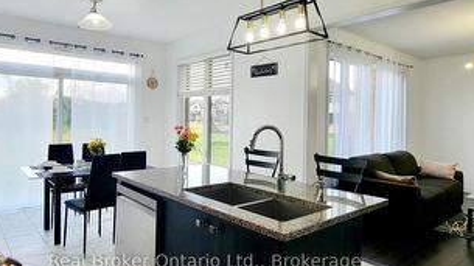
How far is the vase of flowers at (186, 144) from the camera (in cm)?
271.0
